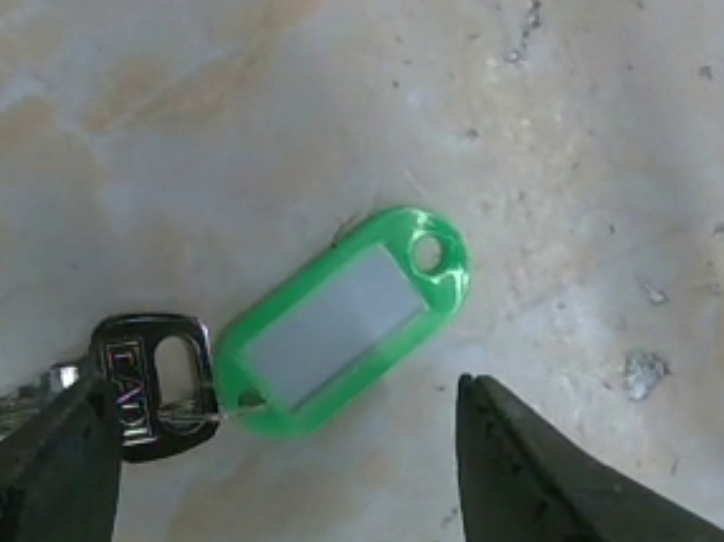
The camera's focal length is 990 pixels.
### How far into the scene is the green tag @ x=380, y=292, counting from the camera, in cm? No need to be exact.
17 cm.

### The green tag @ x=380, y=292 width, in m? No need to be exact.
0.02 m.

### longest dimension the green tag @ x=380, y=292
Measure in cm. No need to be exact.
5 cm.

